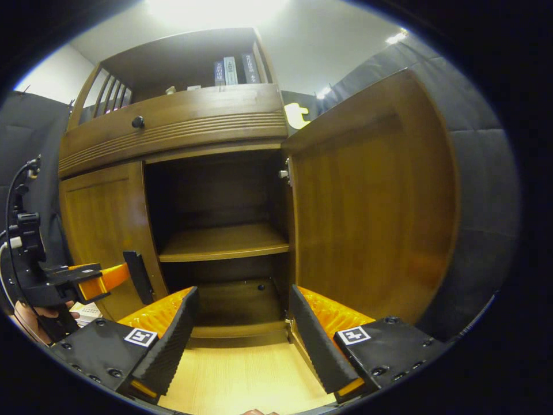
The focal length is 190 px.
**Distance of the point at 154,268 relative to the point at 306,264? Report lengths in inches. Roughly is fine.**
Approximately 11in.

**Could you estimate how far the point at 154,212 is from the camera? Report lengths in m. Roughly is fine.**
0.31m or so.

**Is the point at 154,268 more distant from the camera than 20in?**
No.

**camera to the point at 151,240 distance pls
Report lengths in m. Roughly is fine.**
That's 0.28m.

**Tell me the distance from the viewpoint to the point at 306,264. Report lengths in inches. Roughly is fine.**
Its depth is about 12in.

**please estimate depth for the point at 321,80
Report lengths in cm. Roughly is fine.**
The camera is 108cm from the point at 321,80.

